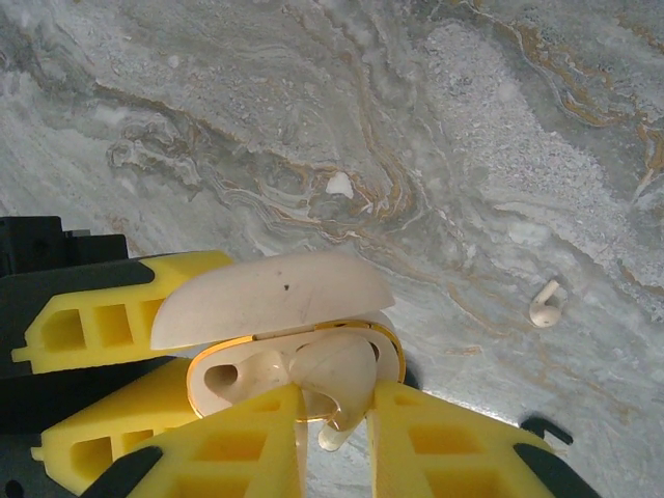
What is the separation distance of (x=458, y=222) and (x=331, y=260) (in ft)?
0.705

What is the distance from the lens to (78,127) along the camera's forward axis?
0.377m

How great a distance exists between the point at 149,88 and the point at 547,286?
1.146 ft

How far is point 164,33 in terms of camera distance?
1.103 ft

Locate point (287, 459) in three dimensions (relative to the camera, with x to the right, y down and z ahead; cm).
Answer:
(-0.7, 3.4, 6.4)

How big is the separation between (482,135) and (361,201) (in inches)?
3.69

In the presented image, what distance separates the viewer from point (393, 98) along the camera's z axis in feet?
0.929

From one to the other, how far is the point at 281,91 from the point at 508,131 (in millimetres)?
167

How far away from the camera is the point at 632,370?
0.834 ft

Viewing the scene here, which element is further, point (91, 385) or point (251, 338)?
point (91, 385)

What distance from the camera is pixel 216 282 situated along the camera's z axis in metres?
0.082

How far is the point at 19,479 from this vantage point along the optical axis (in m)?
0.104

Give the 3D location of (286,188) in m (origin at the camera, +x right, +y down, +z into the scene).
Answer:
(-0.036, -0.048, 0.316)

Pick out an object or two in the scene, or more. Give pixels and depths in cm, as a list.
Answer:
- case (272, 299): 7.9 cm
- table (467, 125): 27.0 cm

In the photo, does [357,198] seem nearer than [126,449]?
No

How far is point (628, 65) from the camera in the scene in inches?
9.39

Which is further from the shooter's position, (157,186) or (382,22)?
(157,186)

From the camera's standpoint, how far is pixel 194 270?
108 millimetres
